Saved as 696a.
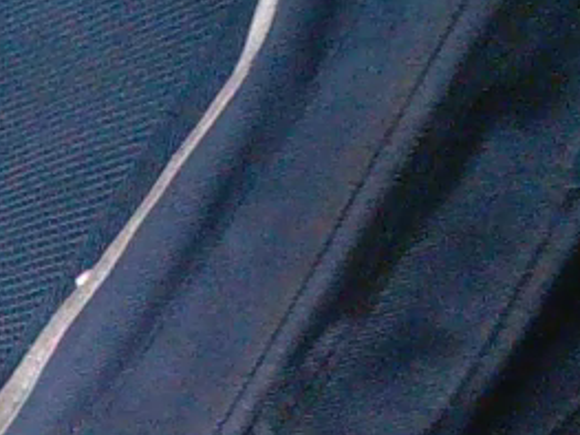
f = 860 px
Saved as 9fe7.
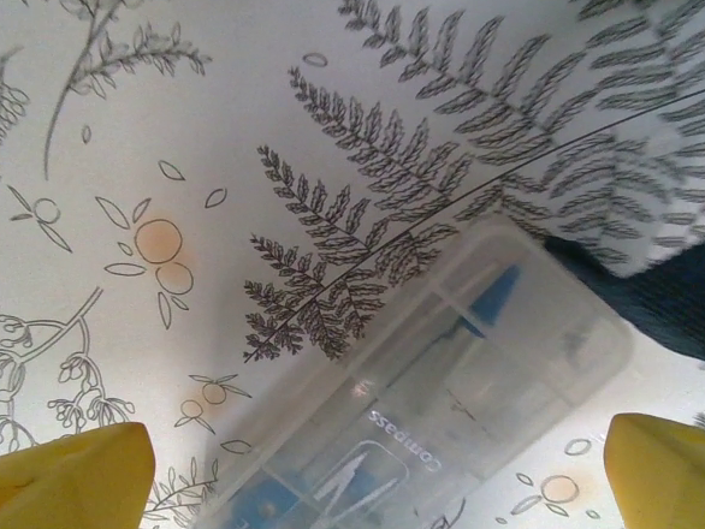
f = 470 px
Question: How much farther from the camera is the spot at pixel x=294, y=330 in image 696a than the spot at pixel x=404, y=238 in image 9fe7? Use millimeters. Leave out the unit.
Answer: 57

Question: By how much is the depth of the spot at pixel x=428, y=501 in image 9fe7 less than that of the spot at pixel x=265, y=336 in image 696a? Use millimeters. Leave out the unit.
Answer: 42

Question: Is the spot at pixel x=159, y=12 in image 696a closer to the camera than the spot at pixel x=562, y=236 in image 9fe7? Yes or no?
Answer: No

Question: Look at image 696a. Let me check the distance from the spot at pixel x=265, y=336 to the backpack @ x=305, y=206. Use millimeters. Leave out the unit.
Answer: 26

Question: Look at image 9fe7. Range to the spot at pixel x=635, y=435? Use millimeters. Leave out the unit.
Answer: 81

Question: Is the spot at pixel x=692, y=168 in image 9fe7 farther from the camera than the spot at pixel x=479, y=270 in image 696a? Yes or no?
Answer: No

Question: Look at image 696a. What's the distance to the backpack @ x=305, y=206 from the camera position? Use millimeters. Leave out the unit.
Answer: 170

